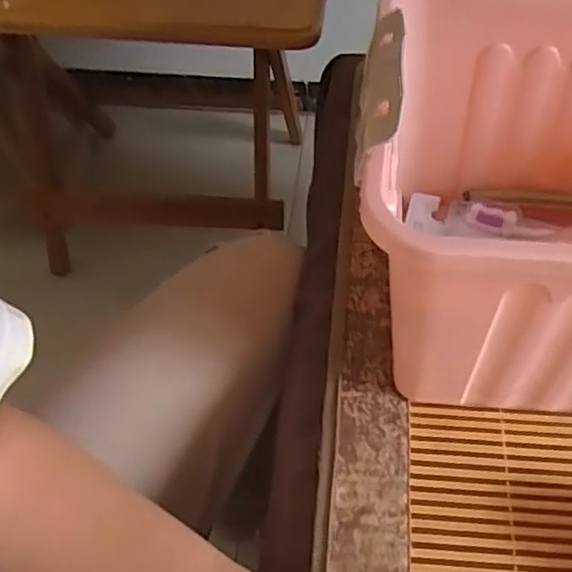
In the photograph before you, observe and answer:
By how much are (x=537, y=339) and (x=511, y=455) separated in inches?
3.48

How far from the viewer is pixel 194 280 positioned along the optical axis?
0.484 metres

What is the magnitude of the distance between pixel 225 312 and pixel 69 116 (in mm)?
804

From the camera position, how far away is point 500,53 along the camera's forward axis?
0.386 m

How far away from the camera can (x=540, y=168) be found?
438 millimetres

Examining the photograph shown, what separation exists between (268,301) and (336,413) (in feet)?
0.384

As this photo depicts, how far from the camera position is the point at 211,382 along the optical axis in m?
0.462

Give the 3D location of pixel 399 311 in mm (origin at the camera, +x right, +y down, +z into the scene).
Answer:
(59, 14, 323)

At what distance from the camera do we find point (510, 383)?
0.366 m

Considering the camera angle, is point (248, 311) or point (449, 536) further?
point (248, 311)

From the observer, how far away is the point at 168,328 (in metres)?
0.468

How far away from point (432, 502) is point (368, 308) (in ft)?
0.455

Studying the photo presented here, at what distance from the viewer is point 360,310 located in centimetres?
43.6

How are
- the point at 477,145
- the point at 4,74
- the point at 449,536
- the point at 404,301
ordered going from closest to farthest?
the point at 404,301 < the point at 449,536 < the point at 477,145 < the point at 4,74

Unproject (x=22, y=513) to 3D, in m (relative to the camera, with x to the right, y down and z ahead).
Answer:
(-0.135, 0.119, 0.347)

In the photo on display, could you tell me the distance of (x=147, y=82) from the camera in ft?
4.003

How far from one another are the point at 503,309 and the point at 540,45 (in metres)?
0.187

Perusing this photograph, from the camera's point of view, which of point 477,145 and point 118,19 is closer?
point 477,145

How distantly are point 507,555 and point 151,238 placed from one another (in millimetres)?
781

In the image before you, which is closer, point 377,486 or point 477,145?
point 377,486

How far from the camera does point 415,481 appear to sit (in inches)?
14.17

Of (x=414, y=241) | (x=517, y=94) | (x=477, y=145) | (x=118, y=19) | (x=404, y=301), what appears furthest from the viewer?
(x=118, y=19)

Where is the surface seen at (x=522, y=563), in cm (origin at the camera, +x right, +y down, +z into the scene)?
(12.8, 15.1, 33.2)
